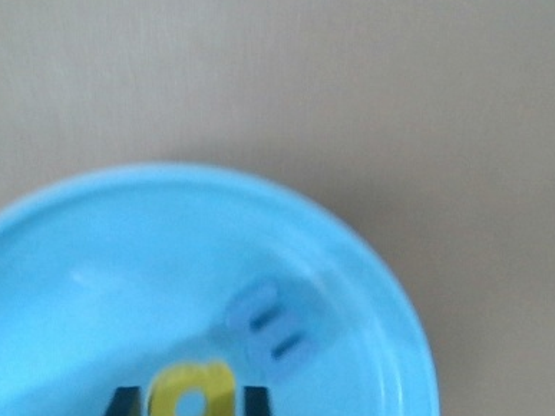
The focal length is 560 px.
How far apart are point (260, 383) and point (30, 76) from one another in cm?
14.2

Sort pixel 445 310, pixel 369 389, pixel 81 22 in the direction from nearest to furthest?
pixel 81 22 < pixel 369 389 < pixel 445 310

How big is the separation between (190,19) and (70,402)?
0.15 meters

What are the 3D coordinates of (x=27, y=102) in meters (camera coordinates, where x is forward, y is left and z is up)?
(0.191, 0.089, 0.038)

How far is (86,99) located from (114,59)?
18 mm

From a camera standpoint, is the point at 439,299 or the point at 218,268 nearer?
the point at 218,268

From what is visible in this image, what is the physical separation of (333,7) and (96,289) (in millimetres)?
136

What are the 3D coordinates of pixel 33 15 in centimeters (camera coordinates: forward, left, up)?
(18.9, 8.6, 6.8)

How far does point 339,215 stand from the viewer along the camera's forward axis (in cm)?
22.1

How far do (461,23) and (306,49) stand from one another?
0.06 meters

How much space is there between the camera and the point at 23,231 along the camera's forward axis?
17.6 centimetres

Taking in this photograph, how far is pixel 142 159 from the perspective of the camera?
20.2 centimetres

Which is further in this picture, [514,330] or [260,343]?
[514,330]

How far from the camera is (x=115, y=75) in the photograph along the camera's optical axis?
19.7 centimetres

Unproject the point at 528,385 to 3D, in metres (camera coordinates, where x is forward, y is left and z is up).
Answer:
(0.246, -0.106, -0.076)

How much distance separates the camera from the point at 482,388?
242 mm

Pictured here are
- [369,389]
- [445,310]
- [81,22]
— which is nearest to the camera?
[81,22]

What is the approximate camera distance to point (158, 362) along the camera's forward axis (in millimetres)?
203

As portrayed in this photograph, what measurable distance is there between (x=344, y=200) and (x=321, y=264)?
0.03 meters

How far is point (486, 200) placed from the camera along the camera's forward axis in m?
0.23

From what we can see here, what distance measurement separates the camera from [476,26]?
22.5 centimetres

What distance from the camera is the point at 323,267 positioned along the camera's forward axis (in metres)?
0.20

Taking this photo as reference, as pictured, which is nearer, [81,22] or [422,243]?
[81,22]
